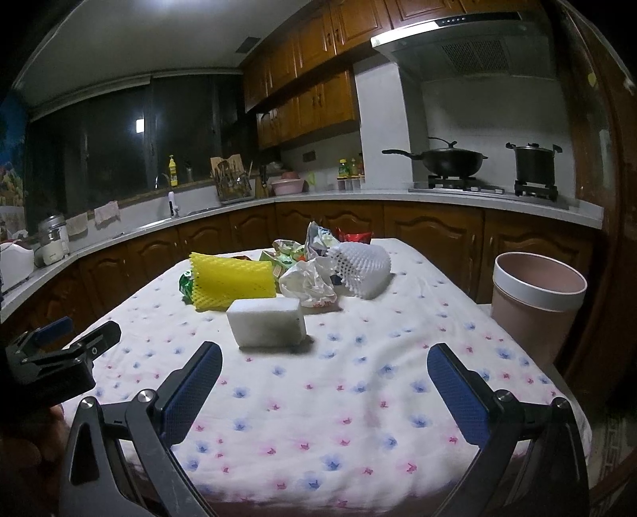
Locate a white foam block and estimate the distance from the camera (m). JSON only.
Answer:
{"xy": [266, 322], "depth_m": 0.250}

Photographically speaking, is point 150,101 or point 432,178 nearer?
point 432,178

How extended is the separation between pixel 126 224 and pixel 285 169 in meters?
1.599

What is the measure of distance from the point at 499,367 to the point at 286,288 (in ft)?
0.910

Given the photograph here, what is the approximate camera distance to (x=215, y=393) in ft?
0.644

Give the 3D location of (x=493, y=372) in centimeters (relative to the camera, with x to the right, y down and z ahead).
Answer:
(15.7, 9.3, 17.5)

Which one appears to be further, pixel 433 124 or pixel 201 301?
pixel 433 124

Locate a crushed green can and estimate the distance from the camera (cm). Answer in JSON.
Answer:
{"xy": [185, 284], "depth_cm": 39.2}

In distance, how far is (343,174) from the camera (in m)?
1.745

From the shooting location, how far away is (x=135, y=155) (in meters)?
1.423

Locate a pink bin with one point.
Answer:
(535, 306)

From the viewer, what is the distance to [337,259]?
1.197 feet

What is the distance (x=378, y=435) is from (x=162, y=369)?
24.2 cm

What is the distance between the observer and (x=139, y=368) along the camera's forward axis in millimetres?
222

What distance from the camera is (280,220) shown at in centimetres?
169.6

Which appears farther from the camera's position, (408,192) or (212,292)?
(408,192)

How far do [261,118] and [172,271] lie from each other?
199.1cm

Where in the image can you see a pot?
[533,163]

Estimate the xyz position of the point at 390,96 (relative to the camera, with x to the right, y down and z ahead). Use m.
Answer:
(0.374, -0.992, 1.083)

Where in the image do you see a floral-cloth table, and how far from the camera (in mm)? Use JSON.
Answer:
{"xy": [338, 397], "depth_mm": 188}

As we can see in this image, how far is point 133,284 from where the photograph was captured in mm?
1128

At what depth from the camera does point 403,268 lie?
0.449 meters

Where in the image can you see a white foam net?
[360,266]
